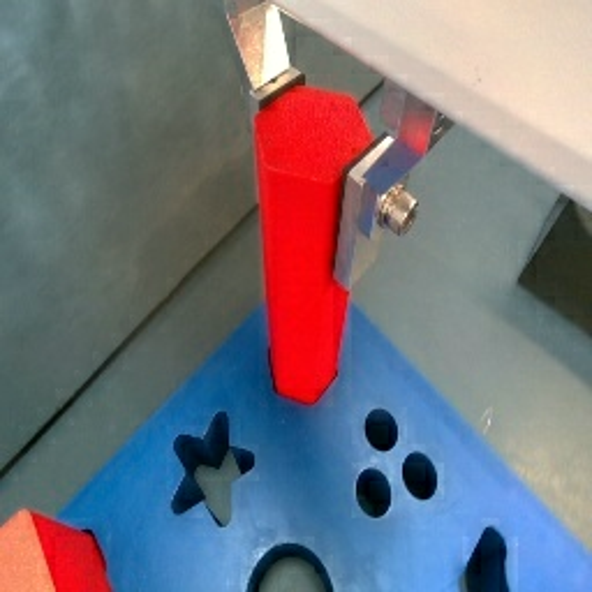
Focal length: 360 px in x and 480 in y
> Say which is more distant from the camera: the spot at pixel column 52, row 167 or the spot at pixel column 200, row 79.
the spot at pixel column 200, row 79
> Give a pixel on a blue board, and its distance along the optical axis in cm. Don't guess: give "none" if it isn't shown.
column 313, row 463, 20 centimeters
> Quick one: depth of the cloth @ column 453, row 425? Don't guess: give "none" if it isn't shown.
none
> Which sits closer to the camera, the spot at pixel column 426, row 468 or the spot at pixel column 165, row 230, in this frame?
the spot at pixel column 426, row 468
